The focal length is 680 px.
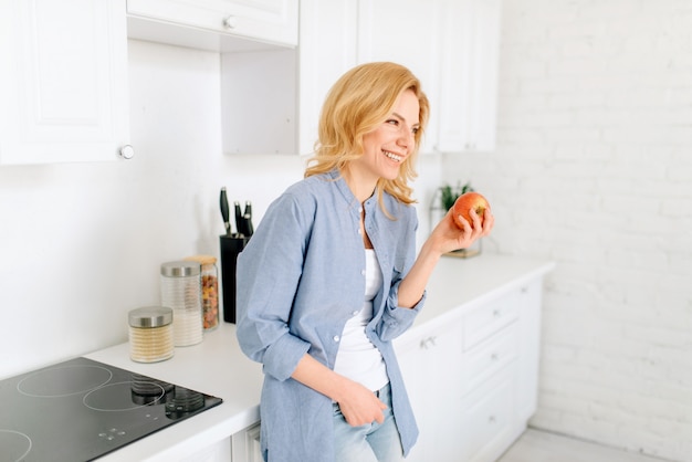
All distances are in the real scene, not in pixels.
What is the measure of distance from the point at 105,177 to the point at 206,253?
0.43 meters

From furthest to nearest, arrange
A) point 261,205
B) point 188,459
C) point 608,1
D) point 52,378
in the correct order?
point 608,1 > point 261,205 > point 52,378 > point 188,459

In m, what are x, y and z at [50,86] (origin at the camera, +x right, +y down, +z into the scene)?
(-0.56, -0.27, 1.29)

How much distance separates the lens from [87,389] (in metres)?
1.50

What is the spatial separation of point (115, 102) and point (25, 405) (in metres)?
0.66

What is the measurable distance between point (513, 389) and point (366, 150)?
180 cm

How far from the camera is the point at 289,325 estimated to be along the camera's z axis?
135 cm

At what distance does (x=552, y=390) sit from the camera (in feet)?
10.2

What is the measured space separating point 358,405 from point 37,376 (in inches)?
30.9

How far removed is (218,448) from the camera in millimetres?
1393

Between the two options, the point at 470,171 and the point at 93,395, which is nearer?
the point at 93,395

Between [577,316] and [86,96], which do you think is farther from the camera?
[577,316]

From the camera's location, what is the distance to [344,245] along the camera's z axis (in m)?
1.38

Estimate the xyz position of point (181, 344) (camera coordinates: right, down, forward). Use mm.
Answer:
(-433, 299, 1788)

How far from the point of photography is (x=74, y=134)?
133 cm

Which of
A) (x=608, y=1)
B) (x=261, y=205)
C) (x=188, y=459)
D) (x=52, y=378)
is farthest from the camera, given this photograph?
(x=608, y=1)

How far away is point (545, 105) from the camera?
2.96 metres

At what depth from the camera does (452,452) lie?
92.9 inches

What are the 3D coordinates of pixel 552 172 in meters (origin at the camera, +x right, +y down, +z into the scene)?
(0.91, -0.25, 2.98)

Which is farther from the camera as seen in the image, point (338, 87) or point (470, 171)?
point (470, 171)

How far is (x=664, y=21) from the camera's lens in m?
2.66

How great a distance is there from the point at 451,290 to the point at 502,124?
1027mm

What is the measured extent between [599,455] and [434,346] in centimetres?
122
